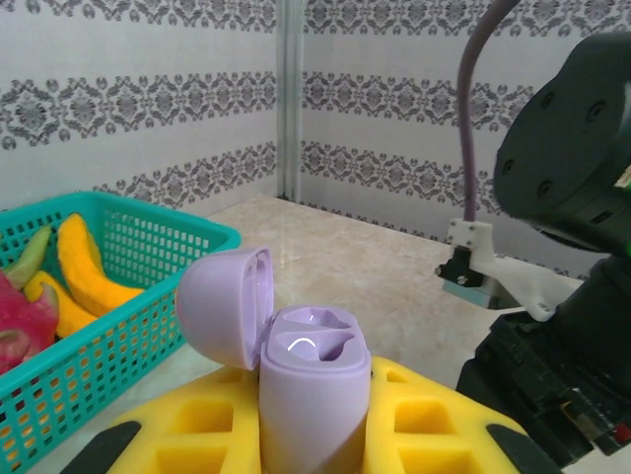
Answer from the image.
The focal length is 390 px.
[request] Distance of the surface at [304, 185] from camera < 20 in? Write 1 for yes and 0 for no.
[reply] 0
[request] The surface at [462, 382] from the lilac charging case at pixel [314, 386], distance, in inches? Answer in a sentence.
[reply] The vector from the surface at [462, 382] to the lilac charging case at pixel [314, 386] has a length of 7.2 in.
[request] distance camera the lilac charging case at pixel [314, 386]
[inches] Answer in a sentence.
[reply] Looking through the camera, the lilac charging case at pixel [314, 386] is about 2.4 in away.
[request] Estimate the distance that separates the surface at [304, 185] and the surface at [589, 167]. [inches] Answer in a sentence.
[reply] Measured in 3D, the distance from the surface at [304, 185] to the surface at [589, 167] is 29.3 in.
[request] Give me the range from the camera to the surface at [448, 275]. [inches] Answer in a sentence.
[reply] Seen from the camera, the surface at [448, 275] lies at a depth of 9.7 in.
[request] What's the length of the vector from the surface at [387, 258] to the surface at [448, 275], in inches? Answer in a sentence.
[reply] The surface at [448, 275] lies at a distance from the surface at [387, 258] of about 13.0 in.
